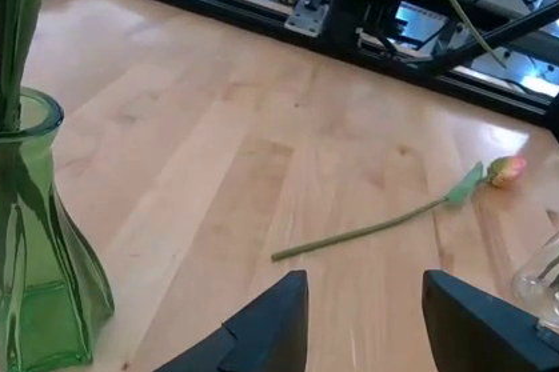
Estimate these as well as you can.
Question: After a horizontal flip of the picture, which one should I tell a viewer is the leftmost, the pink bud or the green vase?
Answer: the pink bud

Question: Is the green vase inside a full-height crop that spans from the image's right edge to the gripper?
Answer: no

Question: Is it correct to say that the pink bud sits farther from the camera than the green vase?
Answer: yes

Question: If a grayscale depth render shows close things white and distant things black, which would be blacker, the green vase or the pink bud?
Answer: the pink bud

